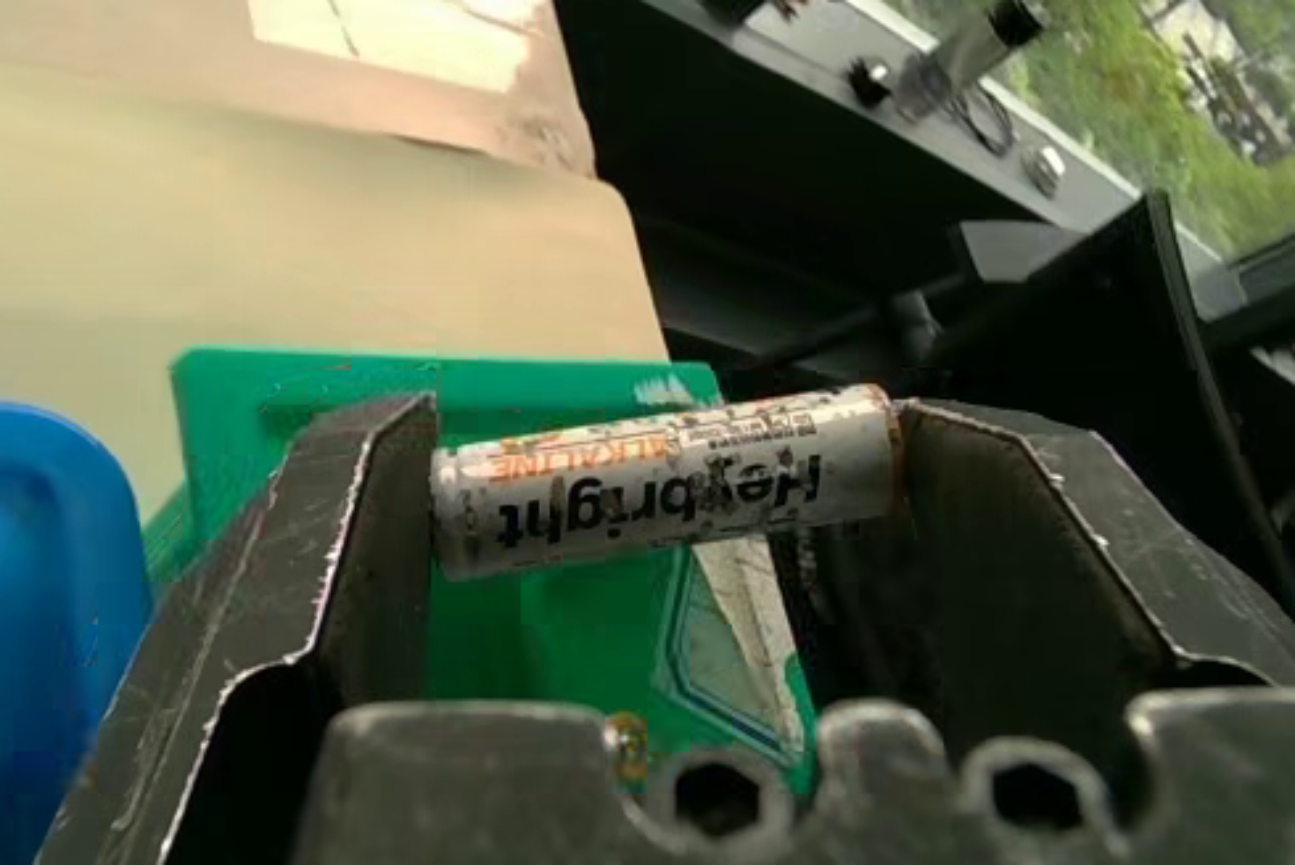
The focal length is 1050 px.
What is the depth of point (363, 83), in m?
0.323
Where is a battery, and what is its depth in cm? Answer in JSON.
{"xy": [664, 477], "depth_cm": 10.8}
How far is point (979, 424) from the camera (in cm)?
9.1
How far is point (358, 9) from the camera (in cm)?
33.6
